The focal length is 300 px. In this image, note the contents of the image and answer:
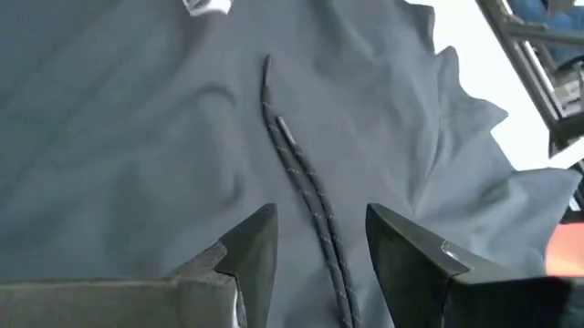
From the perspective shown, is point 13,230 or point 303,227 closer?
point 13,230

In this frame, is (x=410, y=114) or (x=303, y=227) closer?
(x=303, y=227)

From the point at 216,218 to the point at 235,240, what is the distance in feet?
0.31

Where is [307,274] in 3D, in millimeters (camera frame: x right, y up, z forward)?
(8, -71, 194)

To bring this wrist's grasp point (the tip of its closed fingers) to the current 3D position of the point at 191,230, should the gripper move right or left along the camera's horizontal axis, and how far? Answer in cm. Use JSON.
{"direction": "left", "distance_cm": 6.4}

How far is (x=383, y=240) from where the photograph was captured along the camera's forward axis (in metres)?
0.09

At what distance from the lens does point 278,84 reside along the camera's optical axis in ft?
0.72

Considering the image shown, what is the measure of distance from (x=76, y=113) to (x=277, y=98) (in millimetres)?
122

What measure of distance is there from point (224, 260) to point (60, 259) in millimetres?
99

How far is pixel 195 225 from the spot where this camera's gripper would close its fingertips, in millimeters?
78

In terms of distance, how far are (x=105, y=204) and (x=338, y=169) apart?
0.16 metres

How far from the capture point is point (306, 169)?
213 millimetres

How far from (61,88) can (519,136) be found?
0.60 meters

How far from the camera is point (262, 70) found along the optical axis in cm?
21.3

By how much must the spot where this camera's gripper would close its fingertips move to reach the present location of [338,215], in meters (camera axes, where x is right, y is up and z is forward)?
(0.022, -0.017, 0.110)

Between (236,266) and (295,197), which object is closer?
(236,266)

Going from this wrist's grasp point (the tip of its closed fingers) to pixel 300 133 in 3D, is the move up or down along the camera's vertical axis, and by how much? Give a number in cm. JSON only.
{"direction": "up", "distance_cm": 4.4}

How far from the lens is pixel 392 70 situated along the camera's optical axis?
0.29 meters

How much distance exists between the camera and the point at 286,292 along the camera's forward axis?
18.2cm

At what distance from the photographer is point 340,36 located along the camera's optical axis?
26.4 centimetres

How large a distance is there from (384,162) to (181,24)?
19.4 centimetres

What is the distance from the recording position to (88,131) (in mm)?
138

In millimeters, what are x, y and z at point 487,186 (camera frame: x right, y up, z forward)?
(244, -24, 369)

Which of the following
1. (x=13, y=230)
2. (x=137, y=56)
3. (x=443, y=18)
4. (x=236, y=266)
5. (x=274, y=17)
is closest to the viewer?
(x=236, y=266)

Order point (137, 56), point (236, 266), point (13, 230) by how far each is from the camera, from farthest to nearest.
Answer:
1. point (137, 56)
2. point (13, 230)
3. point (236, 266)

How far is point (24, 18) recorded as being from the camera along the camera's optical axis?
0.13 meters

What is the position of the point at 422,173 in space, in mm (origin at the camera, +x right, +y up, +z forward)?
(126, -6, 291)
